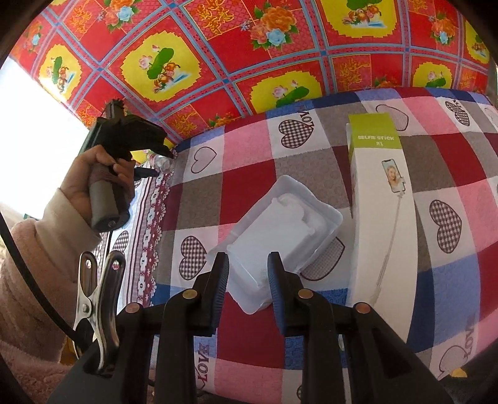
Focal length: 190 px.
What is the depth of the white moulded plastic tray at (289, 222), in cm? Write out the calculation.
Physical span ~ 7.3 cm
Edge pixels: (243, 216), (301, 270)
Span in pixels = sqrt((301 - 243)**2 + (270 - 216)**2) = 79 px
Distance = focal length * physical span / span in pixels = 190 * 7.3 / 79 = 17.6 cm
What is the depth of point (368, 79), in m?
0.204
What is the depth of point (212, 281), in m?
0.089
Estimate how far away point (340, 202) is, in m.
0.176
